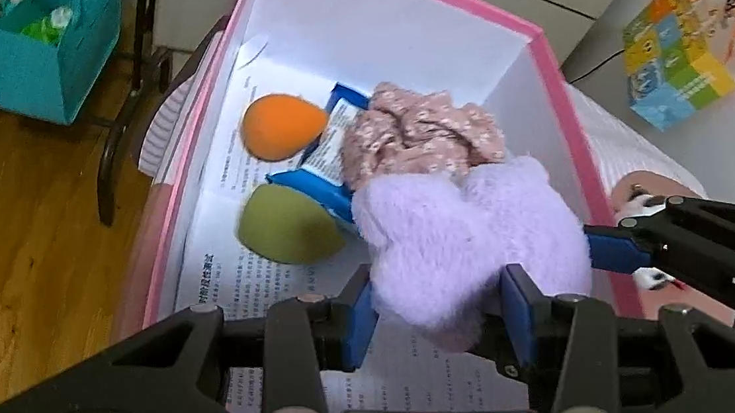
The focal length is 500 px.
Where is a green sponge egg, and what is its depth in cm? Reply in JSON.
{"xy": [286, 227], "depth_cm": 24.3}
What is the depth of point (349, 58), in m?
0.35
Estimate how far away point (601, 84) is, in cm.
118.4
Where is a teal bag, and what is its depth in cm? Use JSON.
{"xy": [55, 45], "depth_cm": 57.9}
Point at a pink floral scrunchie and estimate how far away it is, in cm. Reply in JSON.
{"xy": [419, 137], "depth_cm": 26.1}
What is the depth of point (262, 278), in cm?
24.5
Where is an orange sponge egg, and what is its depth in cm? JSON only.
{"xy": [281, 134], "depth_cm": 27.3}
